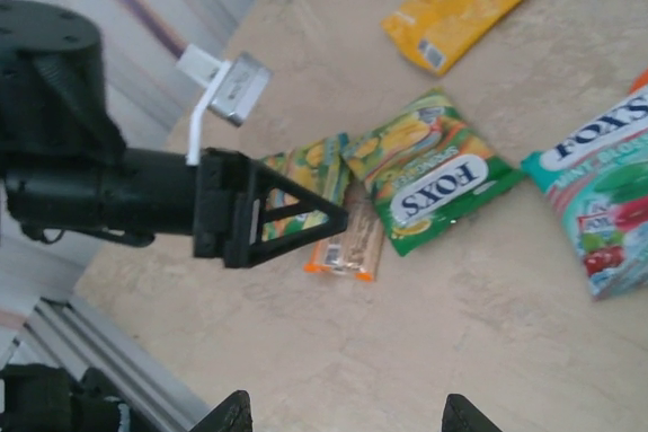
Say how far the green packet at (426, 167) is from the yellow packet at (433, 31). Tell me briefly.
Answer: ~20.0 cm
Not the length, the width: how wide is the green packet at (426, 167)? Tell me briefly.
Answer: Probably around 12.1 cm.
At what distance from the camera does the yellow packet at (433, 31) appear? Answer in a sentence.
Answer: The depth is 52.0 cm.
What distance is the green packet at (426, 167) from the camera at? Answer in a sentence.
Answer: The camera is 43.7 cm from the green packet at (426, 167).
